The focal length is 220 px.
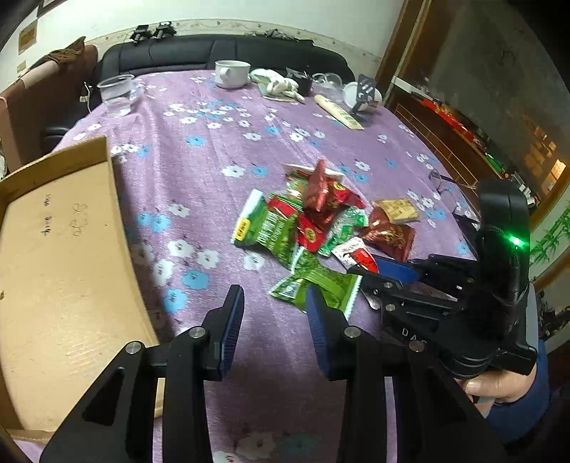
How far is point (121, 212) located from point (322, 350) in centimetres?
20.5

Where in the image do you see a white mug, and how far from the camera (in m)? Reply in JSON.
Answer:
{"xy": [232, 72], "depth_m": 0.383}

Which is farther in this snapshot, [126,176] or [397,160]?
[397,160]

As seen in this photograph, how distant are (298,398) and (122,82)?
19.45 inches

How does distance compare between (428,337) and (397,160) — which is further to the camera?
(397,160)

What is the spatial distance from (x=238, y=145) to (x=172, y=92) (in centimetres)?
27.9

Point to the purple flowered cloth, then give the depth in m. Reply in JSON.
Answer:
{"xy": [200, 167], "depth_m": 0.235}

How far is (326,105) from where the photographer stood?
0.43m

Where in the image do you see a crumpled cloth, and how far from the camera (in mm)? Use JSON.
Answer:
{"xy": [274, 80], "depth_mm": 406}

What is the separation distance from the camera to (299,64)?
1.11m

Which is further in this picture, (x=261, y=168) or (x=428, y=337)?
(x=261, y=168)

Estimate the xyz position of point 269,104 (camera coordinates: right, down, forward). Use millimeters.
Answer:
(-11, -263, 390)

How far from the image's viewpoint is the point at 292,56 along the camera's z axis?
42.26 inches

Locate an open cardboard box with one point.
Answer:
[53, 267]

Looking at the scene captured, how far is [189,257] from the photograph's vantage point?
0.16 m

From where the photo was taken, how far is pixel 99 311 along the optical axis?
0.12 m

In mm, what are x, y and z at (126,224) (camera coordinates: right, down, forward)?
(-137, -9, 168)

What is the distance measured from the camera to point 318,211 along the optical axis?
7.68 inches

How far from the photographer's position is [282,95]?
0.43 m

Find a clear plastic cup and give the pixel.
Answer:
(116, 94)

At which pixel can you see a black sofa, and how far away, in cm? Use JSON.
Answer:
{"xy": [213, 53], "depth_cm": 94.9}

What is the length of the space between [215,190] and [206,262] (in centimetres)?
8.7

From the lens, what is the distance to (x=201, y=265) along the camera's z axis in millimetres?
160
